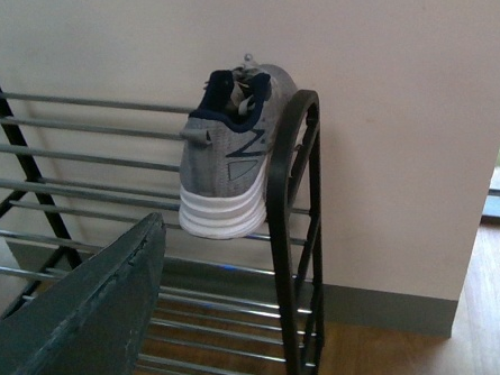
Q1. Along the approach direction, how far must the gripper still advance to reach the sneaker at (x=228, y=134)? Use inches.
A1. Roughly 9.4 in ahead of the tips.

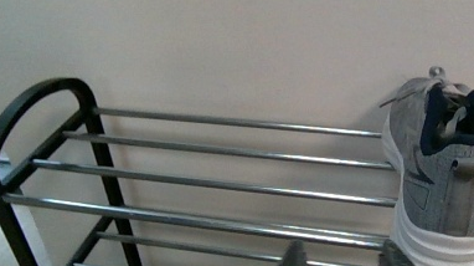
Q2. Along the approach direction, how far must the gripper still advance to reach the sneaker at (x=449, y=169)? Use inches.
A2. Roughly 7.6 in ahead of the tips.

